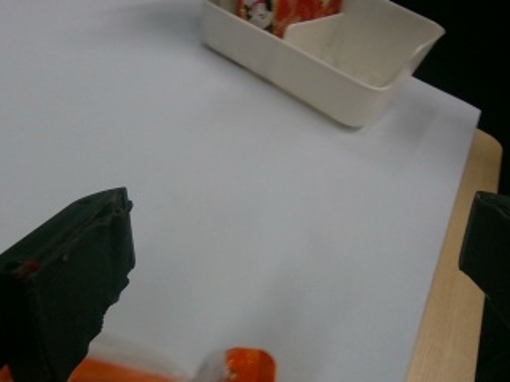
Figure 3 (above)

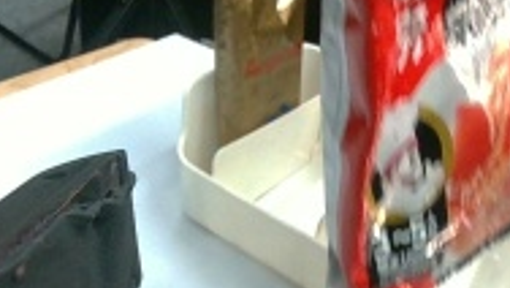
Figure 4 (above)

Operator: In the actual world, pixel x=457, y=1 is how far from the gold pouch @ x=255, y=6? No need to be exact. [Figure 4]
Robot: The distance is about 213 mm.
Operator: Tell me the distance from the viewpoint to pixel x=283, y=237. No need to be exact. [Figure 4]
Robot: 346 mm, roughly.
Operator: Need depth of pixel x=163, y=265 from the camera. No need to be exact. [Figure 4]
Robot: I'd say 371 mm.
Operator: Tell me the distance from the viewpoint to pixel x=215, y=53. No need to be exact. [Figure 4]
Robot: About 366 mm from the camera.
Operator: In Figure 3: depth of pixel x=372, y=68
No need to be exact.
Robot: Somewhere near 415 mm.
